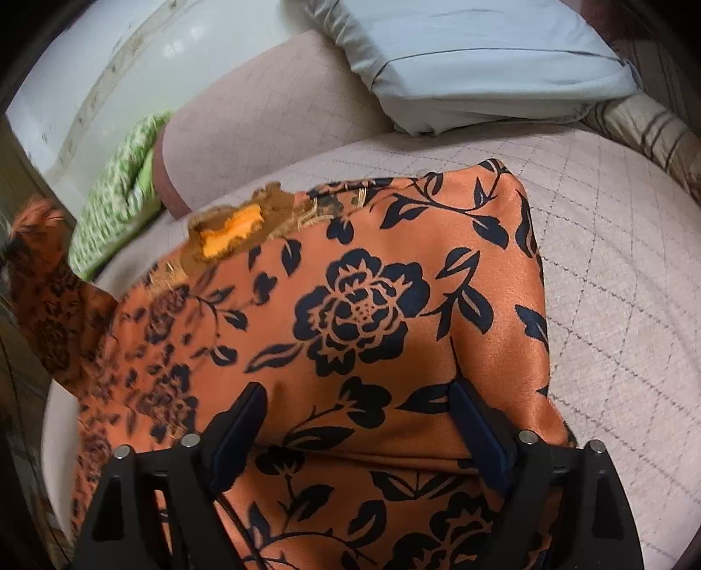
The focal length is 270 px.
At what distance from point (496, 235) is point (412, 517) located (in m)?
0.141

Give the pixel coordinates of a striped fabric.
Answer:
(656, 132)

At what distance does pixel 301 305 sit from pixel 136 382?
0.190m

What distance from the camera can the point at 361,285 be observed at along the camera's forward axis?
0.473 feet

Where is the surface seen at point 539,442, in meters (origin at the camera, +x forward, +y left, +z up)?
(0.061, -0.061, -0.045)

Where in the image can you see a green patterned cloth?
(118, 193)

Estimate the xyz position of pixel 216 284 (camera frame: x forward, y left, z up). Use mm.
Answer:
(193, 106, 16)

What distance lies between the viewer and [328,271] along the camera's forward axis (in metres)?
0.158

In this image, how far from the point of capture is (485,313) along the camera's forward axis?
0.351 feet

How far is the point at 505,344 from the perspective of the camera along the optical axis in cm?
9.7

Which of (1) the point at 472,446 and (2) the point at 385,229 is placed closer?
(1) the point at 472,446

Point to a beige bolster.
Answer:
(246, 127)

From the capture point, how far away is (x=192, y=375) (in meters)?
0.159

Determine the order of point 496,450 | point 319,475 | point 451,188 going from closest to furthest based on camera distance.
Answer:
point 496,450, point 319,475, point 451,188

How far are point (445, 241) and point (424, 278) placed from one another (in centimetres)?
2.5

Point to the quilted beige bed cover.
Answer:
[613, 272]

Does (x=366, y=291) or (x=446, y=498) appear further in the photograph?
(x=366, y=291)

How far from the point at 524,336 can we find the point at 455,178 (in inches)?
4.43

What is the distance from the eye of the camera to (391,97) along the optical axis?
205mm

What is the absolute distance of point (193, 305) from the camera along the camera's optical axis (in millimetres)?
194

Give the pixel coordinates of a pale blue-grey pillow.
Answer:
(472, 66)

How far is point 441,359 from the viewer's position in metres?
0.111
